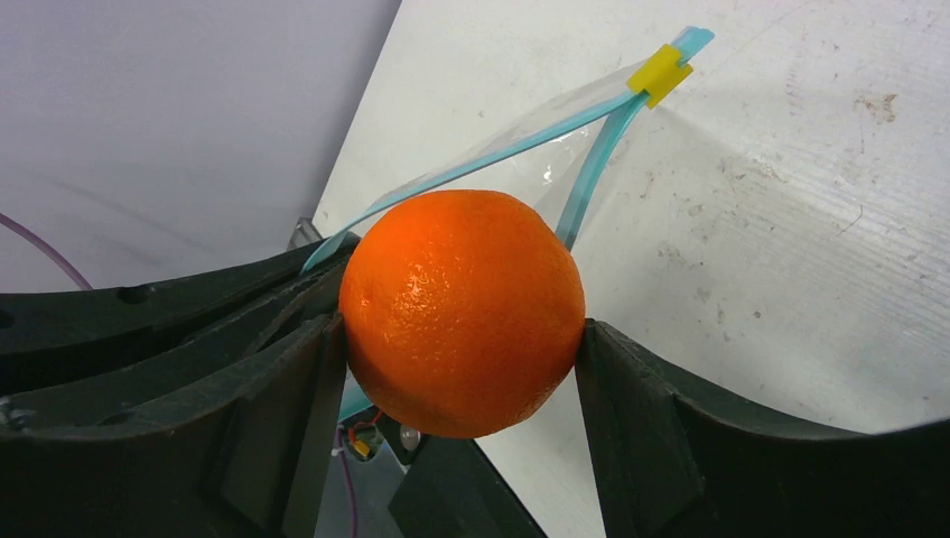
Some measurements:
From where the picture was taken, the small orange fruit @ (463,294) is about 12 cm away.
The span of the small orange fruit @ (463,294) from edge to edge is 7 cm.
